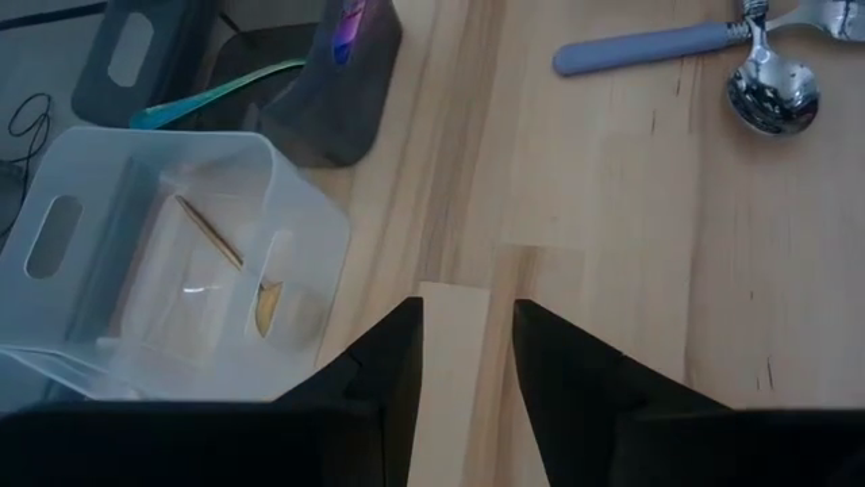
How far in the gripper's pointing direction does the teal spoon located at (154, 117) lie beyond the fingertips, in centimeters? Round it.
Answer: 23
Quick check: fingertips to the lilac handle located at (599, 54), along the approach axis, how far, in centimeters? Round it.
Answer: 17
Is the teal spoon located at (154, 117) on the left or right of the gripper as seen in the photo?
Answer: left
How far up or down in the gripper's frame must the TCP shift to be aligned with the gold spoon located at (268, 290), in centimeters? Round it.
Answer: down by 4
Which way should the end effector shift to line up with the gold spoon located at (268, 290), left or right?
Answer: left
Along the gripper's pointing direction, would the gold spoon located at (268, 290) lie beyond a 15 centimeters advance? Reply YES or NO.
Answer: NO
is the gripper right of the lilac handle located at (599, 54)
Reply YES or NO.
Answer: NO
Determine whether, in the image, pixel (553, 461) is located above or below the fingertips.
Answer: below
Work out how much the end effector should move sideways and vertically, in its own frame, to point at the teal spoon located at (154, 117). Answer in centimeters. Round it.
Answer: left by 21, up by 4
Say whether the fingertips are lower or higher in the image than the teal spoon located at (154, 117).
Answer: lower
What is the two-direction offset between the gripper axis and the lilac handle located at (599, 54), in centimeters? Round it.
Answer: right by 8, up by 7
